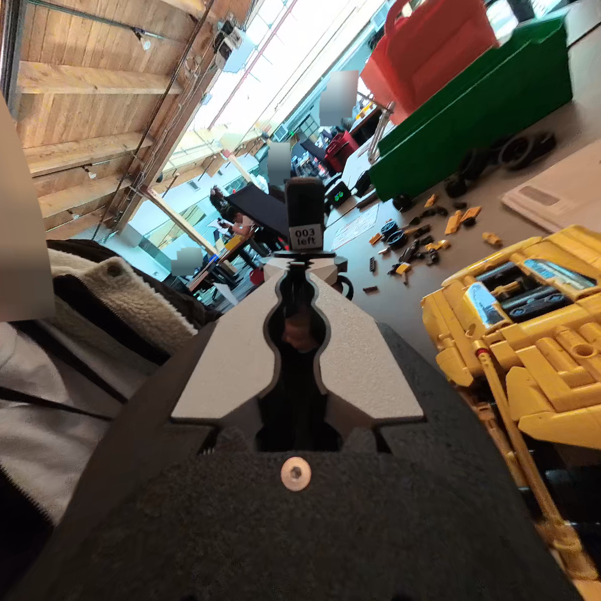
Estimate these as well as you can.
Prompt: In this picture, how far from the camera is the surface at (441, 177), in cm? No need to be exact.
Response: It's roughly 46 cm from the lens.

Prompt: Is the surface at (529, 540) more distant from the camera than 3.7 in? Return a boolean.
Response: false

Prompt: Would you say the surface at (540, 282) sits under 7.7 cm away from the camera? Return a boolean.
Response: false

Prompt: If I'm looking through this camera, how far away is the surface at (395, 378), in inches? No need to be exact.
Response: The camera is 3 in from the surface at (395, 378).

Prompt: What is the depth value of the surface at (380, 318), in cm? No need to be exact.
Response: Roughly 32 cm.

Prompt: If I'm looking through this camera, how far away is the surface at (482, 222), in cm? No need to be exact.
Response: Approximately 31 cm.

